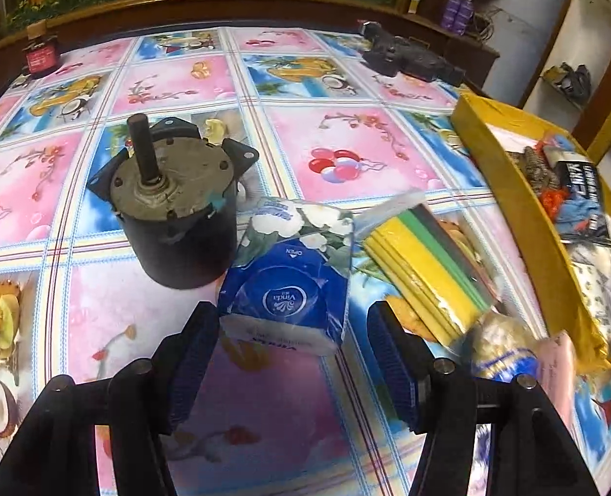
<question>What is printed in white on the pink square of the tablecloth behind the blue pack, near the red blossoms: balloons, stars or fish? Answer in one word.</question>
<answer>Balloons</answer>
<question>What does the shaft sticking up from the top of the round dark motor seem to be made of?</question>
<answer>It seems to be made of metal.</answer>
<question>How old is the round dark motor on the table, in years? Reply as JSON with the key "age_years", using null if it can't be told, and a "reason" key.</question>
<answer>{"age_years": null, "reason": "The photo can't show how old the motor is."}</answer>
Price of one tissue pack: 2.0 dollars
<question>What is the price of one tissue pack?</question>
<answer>2.0 dollars</answer>
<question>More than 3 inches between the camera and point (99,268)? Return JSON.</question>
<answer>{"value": true}</answer>
